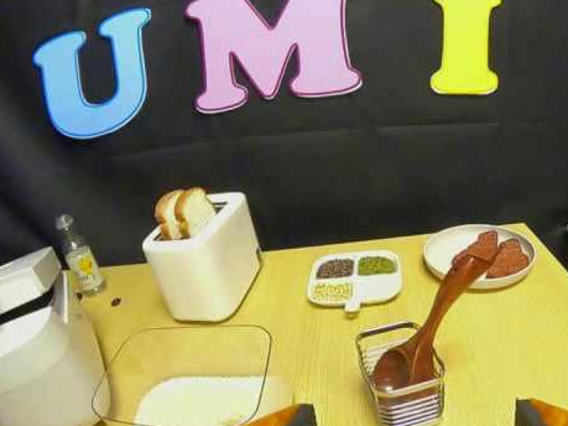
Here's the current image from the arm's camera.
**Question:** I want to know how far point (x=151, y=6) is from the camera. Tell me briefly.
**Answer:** Along the camera's viewing axis, point (x=151, y=6) is 78.0 centimeters out.

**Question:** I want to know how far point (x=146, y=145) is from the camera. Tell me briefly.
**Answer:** Along the camera's viewing axis, point (x=146, y=145) is 90.2 centimeters out.

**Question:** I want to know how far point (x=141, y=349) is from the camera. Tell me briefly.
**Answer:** Along the camera's viewing axis, point (x=141, y=349) is 48.1 centimeters out.

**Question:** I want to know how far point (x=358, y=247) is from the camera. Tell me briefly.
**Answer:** Along the camera's viewing axis, point (x=358, y=247) is 79.5 centimeters out.

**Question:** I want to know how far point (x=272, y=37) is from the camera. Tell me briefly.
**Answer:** Along the camera's viewing axis, point (x=272, y=37) is 78.6 centimeters out.

